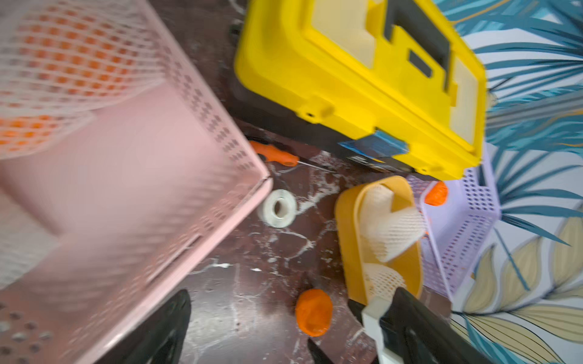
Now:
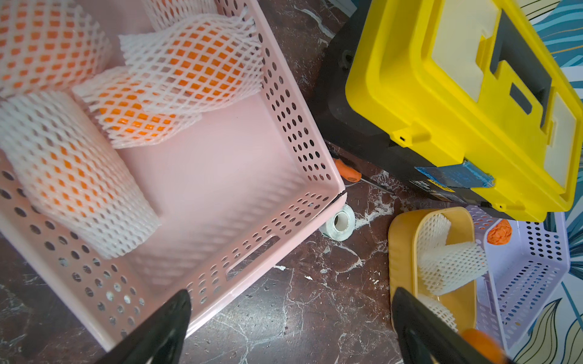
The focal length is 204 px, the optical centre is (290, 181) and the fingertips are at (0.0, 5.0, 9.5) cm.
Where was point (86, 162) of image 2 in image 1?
out of view
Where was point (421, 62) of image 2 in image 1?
[298, 31]
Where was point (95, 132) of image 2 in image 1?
out of view
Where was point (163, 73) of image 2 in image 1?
[11, 67]
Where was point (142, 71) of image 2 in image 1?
out of view
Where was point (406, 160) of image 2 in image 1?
[328, 137]
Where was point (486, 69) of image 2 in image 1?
[379, 36]
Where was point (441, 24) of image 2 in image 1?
out of view
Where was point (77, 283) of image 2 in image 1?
out of view
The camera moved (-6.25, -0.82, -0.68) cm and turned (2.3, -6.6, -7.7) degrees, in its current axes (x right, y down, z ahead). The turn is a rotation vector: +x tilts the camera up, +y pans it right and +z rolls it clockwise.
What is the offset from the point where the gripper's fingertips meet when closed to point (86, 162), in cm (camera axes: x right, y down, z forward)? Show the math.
In image 1: out of view, so can't triangulate
Depth ≈ 16.7 cm
Right of the camera = (x - centre x) × depth / focal length = (86 - 290) × 16.7 / 204 = -16.7 cm
Down from the camera = (y - centre y) × depth / focal length = (162 - 181) × 16.7 / 204 = -1.6 cm
From the fingertips = (right, down, depth) - fingertips = (-16.7, -1.6, 16.7) - (0.0, 5.0, 9.5) = (-16.7, -6.6, 7.2) cm
Between the fingers? no
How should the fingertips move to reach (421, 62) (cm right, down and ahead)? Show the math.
In image 1: (298, 31)
Lens distortion: small
With the camera's turn undone = (298, 31) rotated by (-2.3, 6.6, 7.7) degrees = (341, 45)
Disparity in x = 341 - 421 = -80 px
Pixels from centre = 341 - 290 = 51 px
Depth = (focal length × move right - pixels from centre × move ahead) / disparity = (204 × (-6.25) - 51 × (-0.68)) / (-80) = (-1275 - (-34.68)) / (-80) = -1240.32 / (-80) = 15.5 cm
Right of the camera ≈ 9.9 cm
Down from the camera ≈ -8.4 cm
From the fingertips = (right, down, depth) - fingertips = (9.9, -8.4, 15.5) - (0.0, 5.0, 9.5) = (9.9, -13.4, 6.0) cm
Between the fingers? no
